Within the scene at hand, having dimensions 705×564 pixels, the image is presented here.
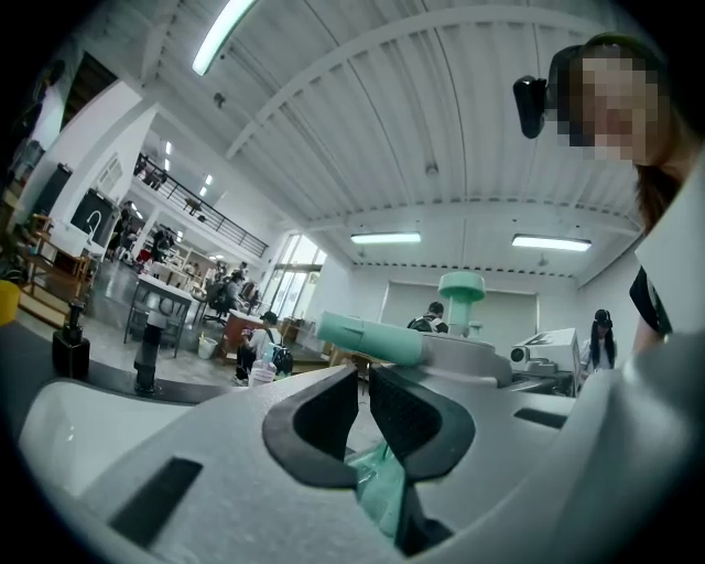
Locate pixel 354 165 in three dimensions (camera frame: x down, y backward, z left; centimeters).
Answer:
(-140.6, -178.1, 2.8)

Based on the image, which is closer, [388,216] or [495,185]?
[495,185]

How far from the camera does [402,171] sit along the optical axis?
1.673m

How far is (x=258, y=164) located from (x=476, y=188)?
2989 mm

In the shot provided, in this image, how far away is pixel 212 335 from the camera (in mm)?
2071

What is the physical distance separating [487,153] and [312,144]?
1872mm

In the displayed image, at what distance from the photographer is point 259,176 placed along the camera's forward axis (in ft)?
7.068

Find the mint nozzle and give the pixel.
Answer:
(369, 336)

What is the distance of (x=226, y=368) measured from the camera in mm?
1739

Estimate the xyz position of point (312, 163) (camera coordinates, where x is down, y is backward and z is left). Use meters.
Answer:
(-1.544, -1.872, 0.577)

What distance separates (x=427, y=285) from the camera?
3.640 metres

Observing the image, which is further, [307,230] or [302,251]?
[302,251]

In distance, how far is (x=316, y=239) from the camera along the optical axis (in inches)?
134.21

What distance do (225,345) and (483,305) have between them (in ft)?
15.241

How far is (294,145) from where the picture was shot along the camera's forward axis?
1.640m

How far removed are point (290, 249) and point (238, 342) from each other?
378.4 centimetres

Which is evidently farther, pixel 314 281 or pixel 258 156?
pixel 314 281

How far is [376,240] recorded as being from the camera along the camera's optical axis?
2.577 m
